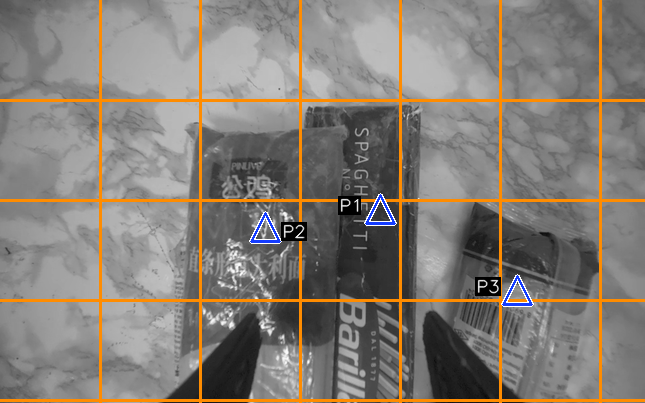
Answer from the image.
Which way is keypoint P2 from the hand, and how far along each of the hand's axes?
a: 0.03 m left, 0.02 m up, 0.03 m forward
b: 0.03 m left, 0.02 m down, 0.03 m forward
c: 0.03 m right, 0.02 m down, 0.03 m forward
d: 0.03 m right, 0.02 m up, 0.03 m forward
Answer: a
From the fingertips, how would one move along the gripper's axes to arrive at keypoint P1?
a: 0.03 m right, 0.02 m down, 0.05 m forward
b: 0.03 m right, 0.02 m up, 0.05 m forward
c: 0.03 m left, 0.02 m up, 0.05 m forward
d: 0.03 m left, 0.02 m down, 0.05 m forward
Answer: b
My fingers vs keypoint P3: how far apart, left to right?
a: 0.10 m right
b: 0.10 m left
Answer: a
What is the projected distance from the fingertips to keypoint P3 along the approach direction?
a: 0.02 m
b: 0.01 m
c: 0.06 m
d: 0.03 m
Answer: d
